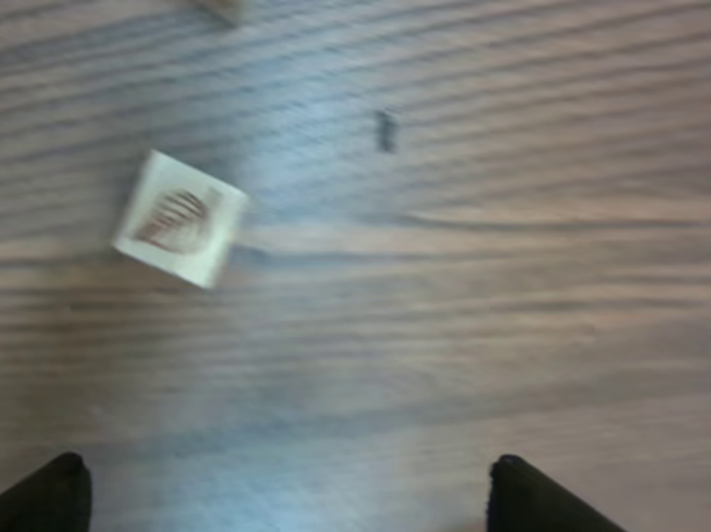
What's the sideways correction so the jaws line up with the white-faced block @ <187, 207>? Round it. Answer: left: 3 cm
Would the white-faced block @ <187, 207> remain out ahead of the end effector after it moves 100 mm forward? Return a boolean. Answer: false
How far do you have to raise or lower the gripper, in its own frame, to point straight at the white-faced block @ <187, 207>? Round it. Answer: up: 3 cm
